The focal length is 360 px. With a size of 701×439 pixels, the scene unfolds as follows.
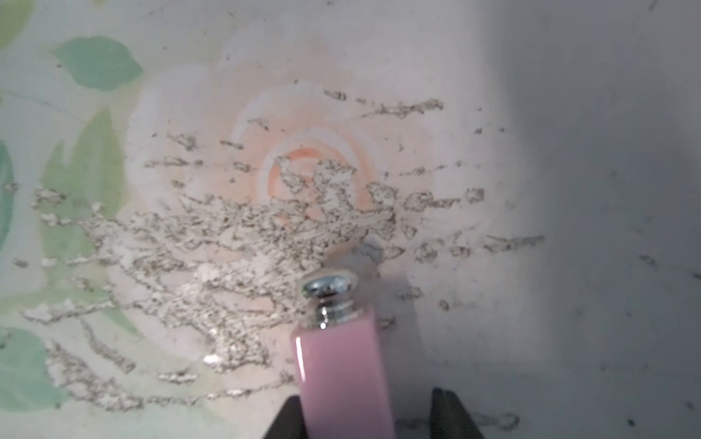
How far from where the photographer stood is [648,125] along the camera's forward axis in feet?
0.315

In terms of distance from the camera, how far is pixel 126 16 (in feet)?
0.352

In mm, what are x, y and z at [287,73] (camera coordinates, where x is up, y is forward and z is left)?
(40, 103, 18)

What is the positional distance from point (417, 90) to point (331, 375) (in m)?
0.073

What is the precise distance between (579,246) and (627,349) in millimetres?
28

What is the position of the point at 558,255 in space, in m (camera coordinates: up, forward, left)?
(-0.009, 0.097, -0.057)

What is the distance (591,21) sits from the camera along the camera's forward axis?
3.83 inches

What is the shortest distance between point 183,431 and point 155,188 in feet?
0.213

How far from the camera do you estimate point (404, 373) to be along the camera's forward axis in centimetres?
9.9

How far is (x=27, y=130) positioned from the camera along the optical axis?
0.358 feet

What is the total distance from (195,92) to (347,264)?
2.56 inches

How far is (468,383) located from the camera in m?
0.098

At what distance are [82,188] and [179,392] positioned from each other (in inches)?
2.47

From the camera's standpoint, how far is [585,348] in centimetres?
9.6

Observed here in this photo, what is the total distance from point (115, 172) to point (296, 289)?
63mm

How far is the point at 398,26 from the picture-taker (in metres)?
0.101

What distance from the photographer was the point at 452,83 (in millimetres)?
100

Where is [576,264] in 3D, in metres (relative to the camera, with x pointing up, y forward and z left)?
(-0.011, 0.097, -0.062)
